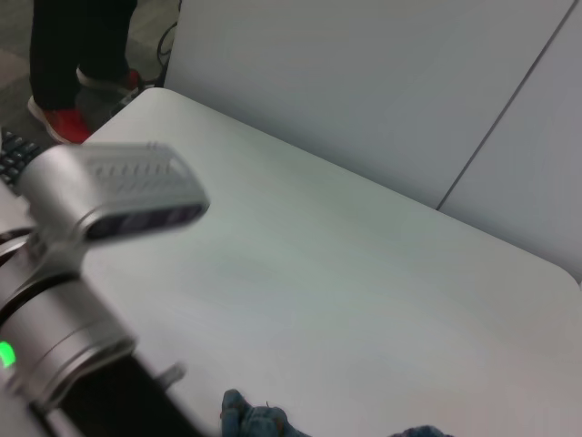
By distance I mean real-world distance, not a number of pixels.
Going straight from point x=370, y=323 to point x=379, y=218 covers 6.5 inches.
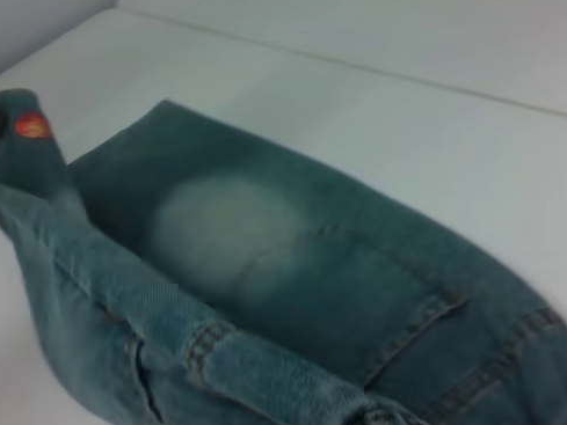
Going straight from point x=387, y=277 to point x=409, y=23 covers 12.3 inches.
